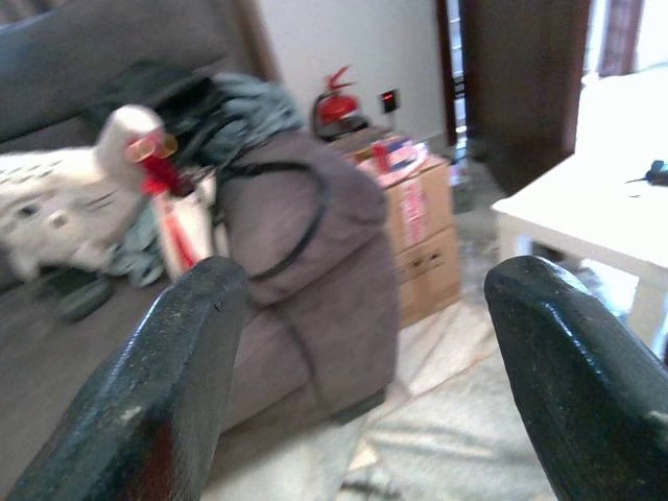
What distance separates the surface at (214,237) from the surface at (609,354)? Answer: approx. 0.746 metres
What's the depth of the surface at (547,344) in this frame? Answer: approx. 0.072 metres
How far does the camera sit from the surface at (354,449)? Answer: approx. 0.942 metres
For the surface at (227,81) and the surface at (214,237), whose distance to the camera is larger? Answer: the surface at (227,81)
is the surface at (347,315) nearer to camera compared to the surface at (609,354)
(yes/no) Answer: no
